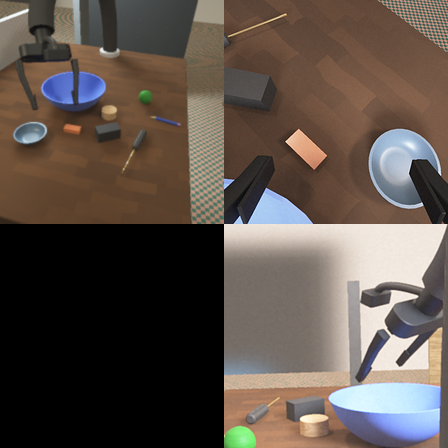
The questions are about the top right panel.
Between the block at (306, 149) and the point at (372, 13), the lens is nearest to the block at (306, 149).
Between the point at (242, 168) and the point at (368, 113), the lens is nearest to the point at (242, 168).
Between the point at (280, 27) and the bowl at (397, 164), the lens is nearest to the bowl at (397, 164).
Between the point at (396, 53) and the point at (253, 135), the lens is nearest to the point at (253, 135).
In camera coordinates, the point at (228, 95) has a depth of 0.168 metres.
